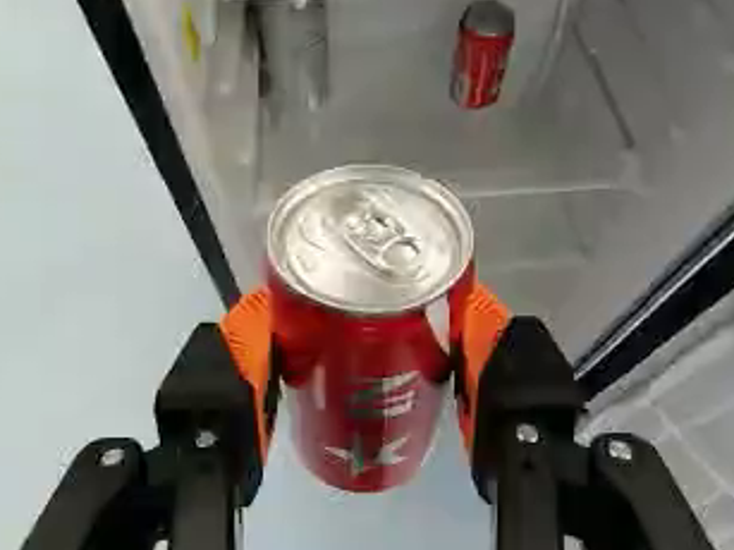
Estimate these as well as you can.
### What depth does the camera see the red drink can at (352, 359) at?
0.152 metres.

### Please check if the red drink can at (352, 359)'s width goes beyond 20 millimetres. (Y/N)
Y.

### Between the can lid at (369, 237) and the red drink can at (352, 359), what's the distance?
0.034 metres.

